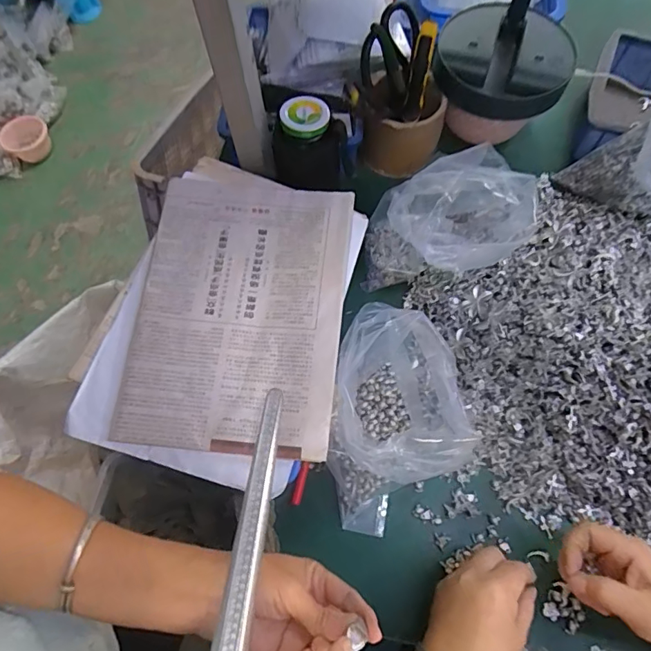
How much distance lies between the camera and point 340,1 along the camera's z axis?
572 millimetres

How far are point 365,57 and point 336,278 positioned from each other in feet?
0.850

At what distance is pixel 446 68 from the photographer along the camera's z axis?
57.3cm

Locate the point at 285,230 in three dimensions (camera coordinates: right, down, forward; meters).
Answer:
(-0.041, -0.098, 0.496)

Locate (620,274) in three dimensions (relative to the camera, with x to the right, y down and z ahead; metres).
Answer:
(0.289, -0.050, 0.469)

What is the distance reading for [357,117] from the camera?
1.927 feet

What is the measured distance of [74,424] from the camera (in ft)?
1.419

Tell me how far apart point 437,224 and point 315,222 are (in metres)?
0.123

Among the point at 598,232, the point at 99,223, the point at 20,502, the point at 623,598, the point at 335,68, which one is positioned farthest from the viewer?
the point at 99,223

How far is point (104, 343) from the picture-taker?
1.520 ft

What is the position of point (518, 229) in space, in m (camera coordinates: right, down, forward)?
(0.212, -0.105, 0.527)

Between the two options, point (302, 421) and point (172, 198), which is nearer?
point (302, 421)

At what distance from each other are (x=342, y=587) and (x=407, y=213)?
0.332 m

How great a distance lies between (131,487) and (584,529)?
40.6 centimetres

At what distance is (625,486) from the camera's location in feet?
1.482

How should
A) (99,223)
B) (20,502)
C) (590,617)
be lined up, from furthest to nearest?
1. (99,223)
2. (590,617)
3. (20,502)

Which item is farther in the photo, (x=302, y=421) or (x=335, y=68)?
(x=335, y=68)

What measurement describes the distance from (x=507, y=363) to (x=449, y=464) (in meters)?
0.120

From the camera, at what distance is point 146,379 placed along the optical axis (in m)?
0.445

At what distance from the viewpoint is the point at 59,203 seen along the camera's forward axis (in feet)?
5.222

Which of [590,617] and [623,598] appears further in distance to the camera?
[590,617]

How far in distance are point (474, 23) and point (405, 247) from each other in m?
0.293

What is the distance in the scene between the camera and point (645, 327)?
1.446 feet
